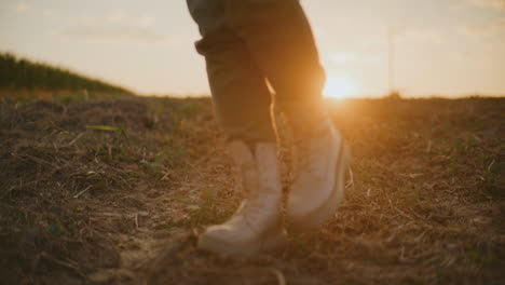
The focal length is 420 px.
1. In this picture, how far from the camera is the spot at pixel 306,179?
93.3 cm
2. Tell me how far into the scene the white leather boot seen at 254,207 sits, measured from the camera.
90.1 cm
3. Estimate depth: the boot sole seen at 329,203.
90.8 cm
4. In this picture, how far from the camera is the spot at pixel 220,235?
83.9 cm
